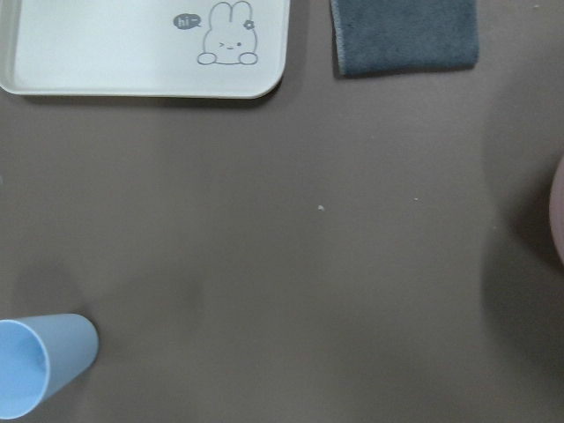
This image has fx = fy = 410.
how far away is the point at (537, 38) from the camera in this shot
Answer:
35.3 cm
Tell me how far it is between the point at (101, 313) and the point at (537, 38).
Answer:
47.3 cm
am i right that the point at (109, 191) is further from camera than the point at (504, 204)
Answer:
yes
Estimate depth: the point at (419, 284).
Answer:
35.6 cm
